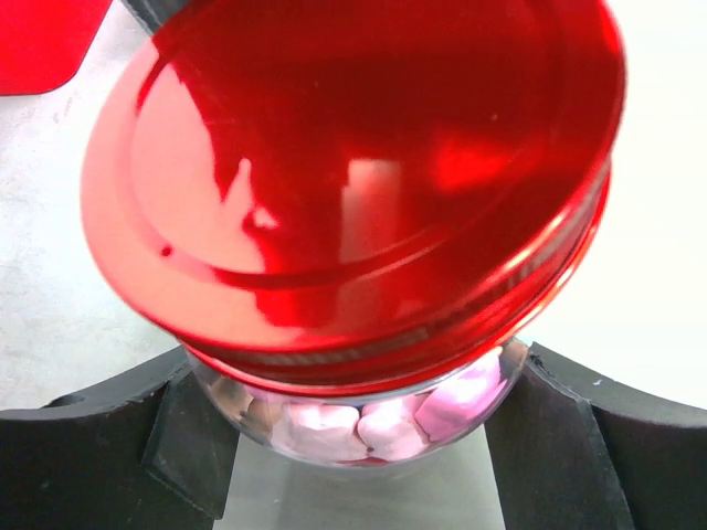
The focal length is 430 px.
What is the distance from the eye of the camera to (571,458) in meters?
0.075

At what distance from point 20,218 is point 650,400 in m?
0.271

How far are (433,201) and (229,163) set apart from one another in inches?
0.97

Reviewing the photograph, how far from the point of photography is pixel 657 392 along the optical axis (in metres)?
0.159

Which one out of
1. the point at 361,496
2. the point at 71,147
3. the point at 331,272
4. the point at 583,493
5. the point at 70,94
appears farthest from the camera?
the point at 70,94

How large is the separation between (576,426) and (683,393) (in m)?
0.120

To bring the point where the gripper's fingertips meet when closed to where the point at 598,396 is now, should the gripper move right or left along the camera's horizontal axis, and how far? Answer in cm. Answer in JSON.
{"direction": "right", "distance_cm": 4.1}

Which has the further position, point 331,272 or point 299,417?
point 299,417

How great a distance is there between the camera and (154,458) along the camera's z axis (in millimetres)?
78

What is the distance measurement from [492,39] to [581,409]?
2.33 inches

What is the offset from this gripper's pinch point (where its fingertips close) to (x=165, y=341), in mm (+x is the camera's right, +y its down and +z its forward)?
(-83, 13, 32)

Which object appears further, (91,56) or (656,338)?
(91,56)

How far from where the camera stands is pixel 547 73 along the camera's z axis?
50 mm

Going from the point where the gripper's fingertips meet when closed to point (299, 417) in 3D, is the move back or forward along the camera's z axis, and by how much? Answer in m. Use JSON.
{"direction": "back", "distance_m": 0.072}

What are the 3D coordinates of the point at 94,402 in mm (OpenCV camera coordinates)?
(-45, 23, 73)

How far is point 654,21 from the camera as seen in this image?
0.260 meters

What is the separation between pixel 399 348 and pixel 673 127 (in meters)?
0.247

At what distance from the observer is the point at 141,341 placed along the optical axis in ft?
0.597

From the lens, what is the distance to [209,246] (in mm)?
50

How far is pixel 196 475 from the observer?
0.097 meters

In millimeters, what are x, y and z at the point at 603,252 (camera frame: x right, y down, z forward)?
(107, -6, 188)

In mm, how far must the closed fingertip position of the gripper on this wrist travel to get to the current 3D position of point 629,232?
132

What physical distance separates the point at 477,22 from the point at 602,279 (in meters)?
0.158

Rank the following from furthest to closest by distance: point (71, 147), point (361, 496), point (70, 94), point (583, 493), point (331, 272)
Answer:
point (70, 94) > point (71, 147) > point (361, 496) > point (583, 493) > point (331, 272)

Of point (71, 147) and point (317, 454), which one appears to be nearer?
point (317, 454)

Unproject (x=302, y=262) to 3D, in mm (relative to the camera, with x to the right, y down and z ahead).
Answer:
(-6, 0, 48)

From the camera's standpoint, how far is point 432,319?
4.5 cm
